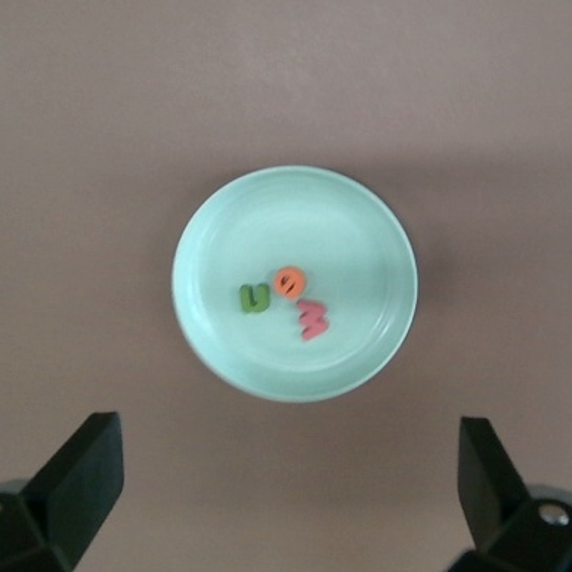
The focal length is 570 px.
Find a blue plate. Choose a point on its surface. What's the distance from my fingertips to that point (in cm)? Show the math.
Where the fingertips would meet: pixel (295, 427), depth ≈ 16.4 cm
Blue plate: pixel (305, 218), depth ≈ 47.4 cm
Ahead = object depth − fingertip depth = 47.4 − 16.4 = 31.0 cm
Right of the fingertips ≈ -1.2 cm
Down from the fingertips ≈ -6.1 cm
Distance = √(ahead² + right² + down²) = √(31.0² + (-1.2)² + (-6.1)²) = 31.6 cm
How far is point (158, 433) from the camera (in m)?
0.520
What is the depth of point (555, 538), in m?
0.097
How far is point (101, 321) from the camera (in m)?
0.501
